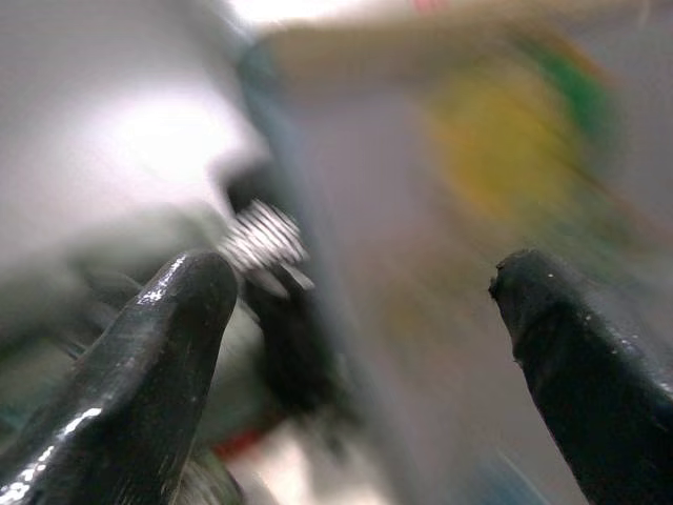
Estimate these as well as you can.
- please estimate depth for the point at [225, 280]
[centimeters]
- 9.6 cm
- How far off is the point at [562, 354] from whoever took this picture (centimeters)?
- 7.5 cm
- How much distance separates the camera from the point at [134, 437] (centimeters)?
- 5.9 cm
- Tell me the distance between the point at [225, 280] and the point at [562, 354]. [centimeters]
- 7.0 cm
